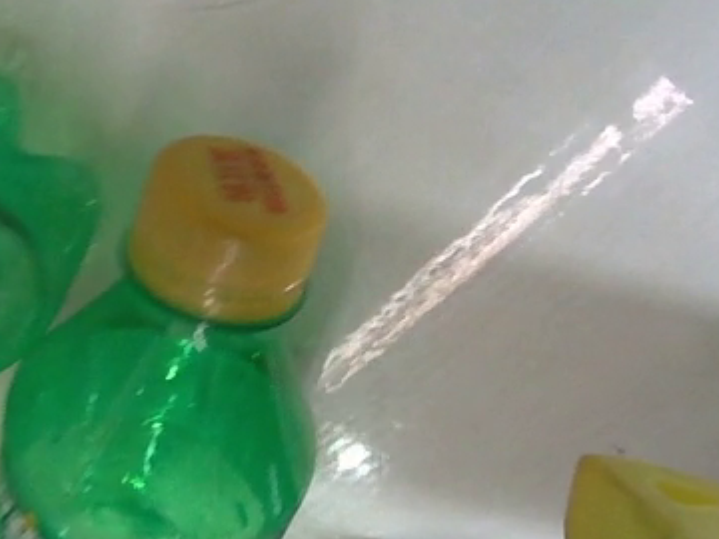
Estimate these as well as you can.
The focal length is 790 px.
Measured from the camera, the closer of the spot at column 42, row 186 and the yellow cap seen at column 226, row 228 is the yellow cap seen at column 226, row 228.
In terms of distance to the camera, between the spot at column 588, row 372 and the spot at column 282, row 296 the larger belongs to the spot at column 588, row 372.
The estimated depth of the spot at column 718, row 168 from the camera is 14.3cm.
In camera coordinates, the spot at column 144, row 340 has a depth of 12.3cm.
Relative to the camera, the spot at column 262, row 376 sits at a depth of 13.4cm.
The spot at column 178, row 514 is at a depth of 13.0cm.
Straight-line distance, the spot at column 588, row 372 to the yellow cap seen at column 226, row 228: 9.1cm.
